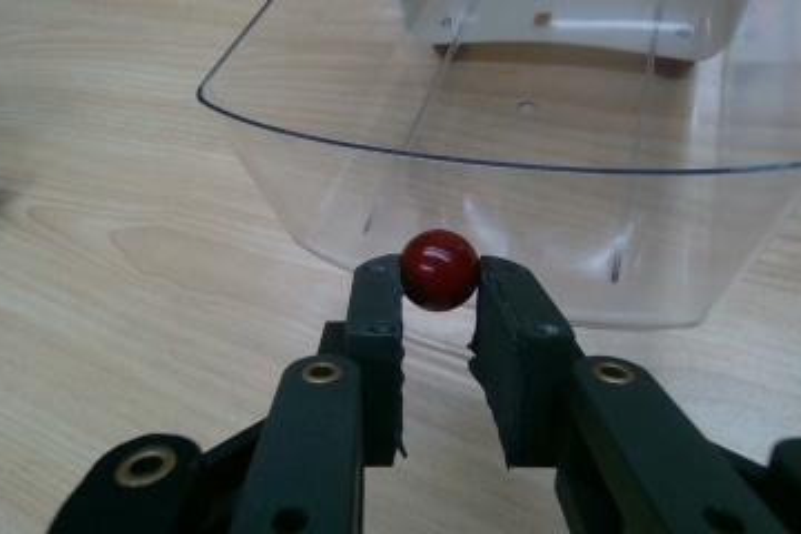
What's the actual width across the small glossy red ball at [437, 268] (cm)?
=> 1.7cm
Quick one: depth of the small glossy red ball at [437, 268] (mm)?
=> 101mm
